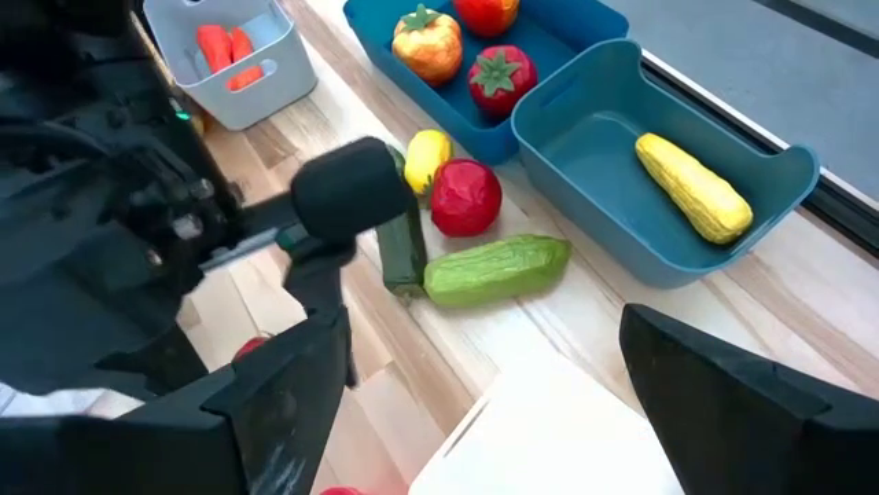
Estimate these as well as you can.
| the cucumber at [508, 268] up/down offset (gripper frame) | down: 3.3 in |
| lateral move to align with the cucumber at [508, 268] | right: 1.5 in |
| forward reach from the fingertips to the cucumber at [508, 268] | 9.2 in |
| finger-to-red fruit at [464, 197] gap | 10.7 in |
